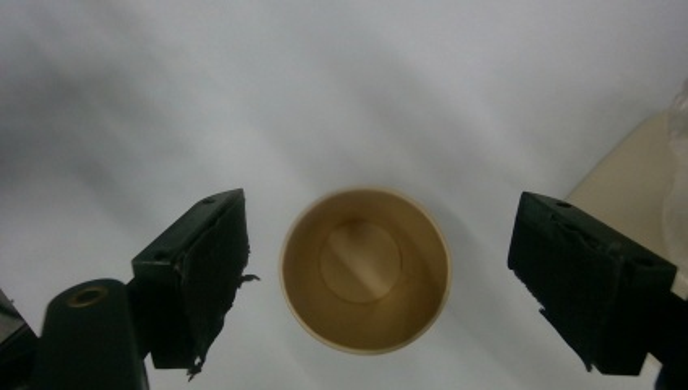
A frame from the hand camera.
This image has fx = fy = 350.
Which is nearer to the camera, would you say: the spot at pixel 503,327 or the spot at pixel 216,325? The spot at pixel 216,325
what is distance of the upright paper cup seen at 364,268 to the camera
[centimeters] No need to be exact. Approximately 23 cm
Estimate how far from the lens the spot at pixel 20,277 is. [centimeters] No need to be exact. Approximately 24 cm
